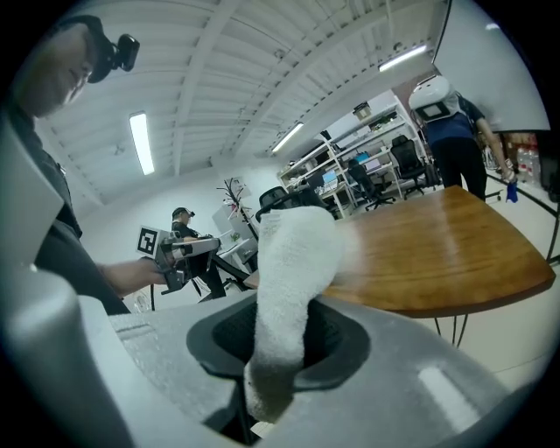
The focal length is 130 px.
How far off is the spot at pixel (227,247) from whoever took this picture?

Roughly 1881 millimeters.

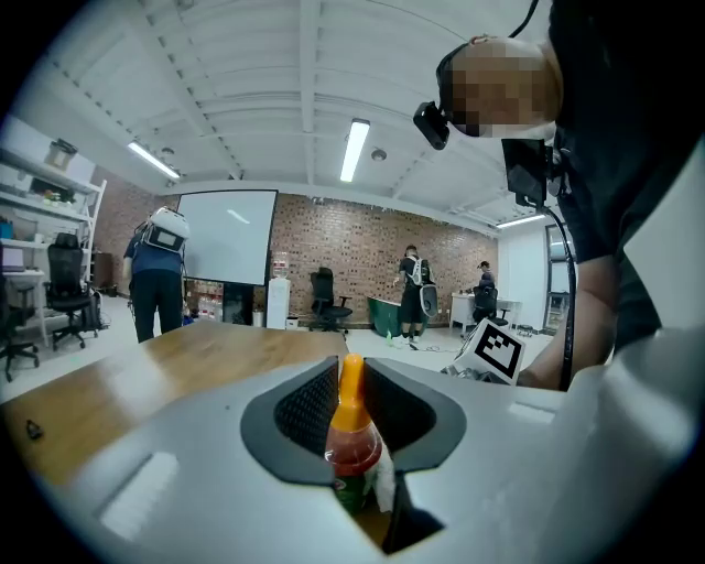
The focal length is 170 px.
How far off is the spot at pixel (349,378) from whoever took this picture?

Roughly 97 millimeters.

